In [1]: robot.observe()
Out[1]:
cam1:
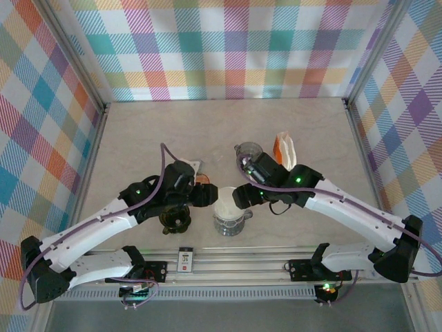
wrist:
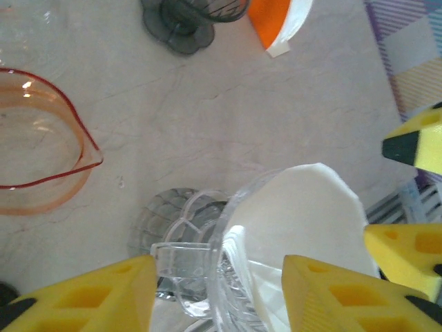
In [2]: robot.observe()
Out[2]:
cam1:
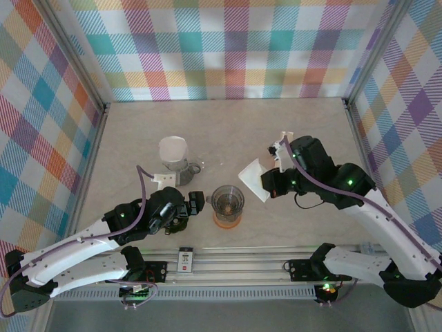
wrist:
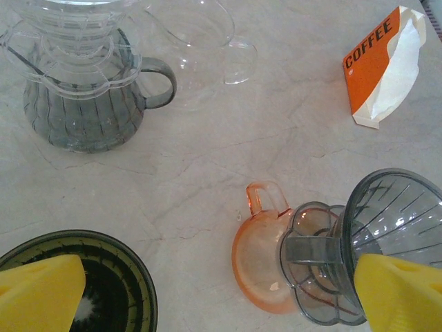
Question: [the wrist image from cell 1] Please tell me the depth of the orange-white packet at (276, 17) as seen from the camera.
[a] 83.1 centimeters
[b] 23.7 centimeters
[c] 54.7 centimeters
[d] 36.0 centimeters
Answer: d

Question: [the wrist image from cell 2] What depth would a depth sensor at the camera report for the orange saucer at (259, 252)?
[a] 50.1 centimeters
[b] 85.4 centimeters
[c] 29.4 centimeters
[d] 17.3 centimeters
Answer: c

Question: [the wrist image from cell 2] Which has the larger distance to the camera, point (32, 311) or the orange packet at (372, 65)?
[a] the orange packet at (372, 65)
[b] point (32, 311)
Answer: a

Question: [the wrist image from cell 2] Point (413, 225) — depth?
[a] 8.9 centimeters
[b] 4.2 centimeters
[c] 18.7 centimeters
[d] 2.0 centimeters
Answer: c

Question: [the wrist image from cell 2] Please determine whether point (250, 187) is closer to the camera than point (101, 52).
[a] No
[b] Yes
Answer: a

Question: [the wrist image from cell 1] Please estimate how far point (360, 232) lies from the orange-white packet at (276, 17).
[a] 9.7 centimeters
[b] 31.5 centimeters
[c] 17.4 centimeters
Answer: b

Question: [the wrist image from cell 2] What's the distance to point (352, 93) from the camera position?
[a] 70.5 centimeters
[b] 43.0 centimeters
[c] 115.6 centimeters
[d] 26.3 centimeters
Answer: b

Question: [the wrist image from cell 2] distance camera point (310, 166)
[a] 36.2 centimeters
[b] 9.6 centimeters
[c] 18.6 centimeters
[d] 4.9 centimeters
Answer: a

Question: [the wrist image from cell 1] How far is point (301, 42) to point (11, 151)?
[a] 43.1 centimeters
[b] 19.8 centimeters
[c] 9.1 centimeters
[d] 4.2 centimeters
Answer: a

